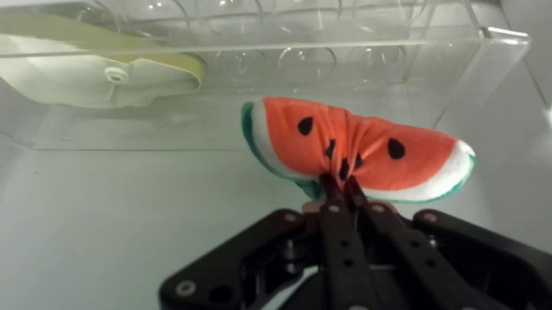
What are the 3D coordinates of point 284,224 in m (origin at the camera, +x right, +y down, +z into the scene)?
(0.003, 0.025, 0.116)

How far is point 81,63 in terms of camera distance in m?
0.234

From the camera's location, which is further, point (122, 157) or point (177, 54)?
point (122, 157)

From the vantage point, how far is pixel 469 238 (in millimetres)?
107

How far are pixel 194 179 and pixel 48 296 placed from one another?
0.444 feet

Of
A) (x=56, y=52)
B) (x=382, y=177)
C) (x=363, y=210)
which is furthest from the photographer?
(x=56, y=52)

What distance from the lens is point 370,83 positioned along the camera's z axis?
276mm

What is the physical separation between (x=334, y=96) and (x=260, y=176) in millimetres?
96

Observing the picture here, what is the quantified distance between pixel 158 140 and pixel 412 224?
0.742 ft

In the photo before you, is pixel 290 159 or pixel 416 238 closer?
pixel 416 238

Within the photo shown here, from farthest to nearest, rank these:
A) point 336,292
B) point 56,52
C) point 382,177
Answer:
point 56,52, point 382,177, point 336,292

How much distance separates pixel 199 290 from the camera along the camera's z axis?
0.085 m

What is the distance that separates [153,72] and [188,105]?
5.1cm

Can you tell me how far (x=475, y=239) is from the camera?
10.6 centimetres

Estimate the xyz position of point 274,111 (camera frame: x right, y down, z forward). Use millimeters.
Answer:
(-1, -22, 157)

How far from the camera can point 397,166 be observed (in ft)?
0.492

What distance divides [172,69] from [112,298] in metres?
0.175

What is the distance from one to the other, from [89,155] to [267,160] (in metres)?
0.209

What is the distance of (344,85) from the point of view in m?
0.279

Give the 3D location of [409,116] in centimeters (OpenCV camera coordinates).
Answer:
(10.9, -3.2, 26.0)

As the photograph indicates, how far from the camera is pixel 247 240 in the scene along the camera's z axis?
0.106 m

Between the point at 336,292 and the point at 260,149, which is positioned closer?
the point at 336,292

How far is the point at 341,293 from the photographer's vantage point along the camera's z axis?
0.075 meters
